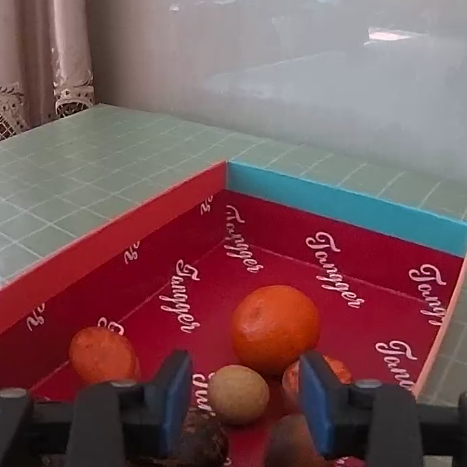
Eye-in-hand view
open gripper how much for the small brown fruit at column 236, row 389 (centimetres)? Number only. 2.5
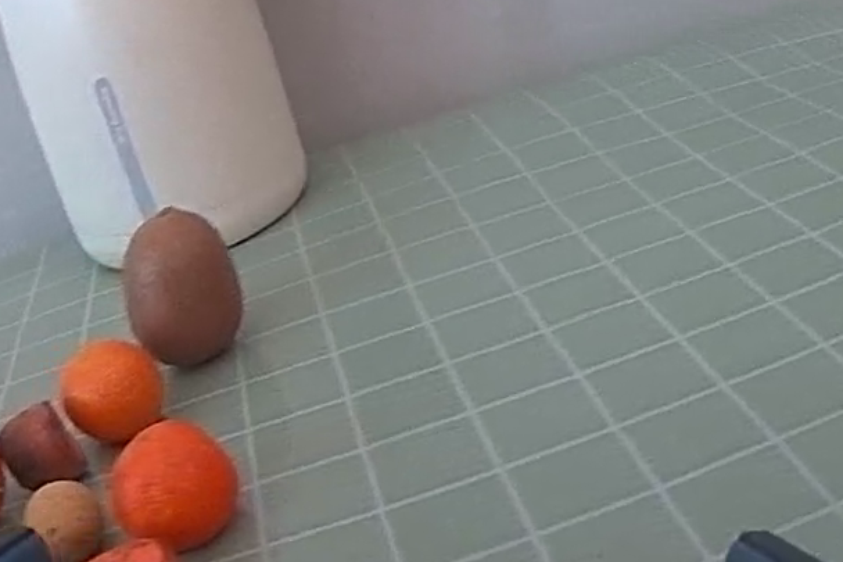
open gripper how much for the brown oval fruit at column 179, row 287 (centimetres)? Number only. 4.5
